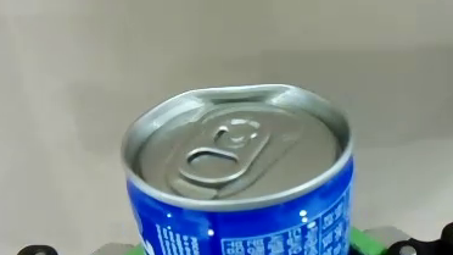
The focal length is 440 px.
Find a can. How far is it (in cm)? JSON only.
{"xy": [240, 171], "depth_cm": 8.4}
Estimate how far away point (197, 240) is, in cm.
7.8
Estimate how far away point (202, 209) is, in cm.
7.6
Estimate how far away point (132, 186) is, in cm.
8.3
